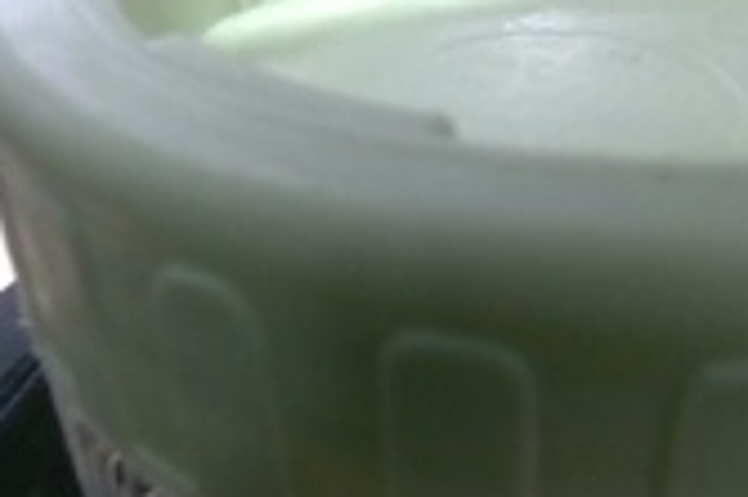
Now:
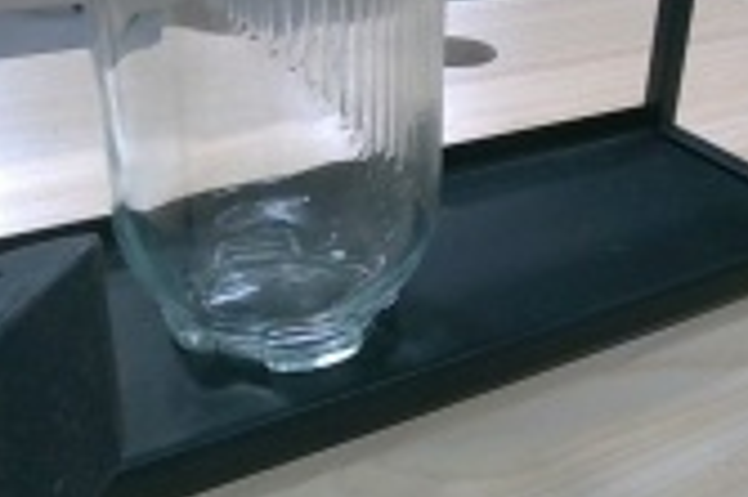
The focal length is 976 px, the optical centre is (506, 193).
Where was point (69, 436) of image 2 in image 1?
on the gripper
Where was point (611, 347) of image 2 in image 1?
out of view
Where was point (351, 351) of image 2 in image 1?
out of view
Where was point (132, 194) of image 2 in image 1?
out of view
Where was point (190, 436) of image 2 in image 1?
out of view
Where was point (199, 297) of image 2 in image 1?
out of view
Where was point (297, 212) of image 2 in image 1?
out of view
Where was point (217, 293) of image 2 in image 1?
out of view
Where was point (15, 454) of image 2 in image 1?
on the gripper
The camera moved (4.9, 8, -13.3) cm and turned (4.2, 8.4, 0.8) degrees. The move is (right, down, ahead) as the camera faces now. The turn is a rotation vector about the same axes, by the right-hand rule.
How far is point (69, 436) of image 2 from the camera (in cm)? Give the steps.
Same point in image 1: it moves with the camera, so can't triangulate
Depth: about 8.2 cm
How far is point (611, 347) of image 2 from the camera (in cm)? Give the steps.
Same point in image 1: out of view, so can't triangulate
Depth: about 27.8 cm
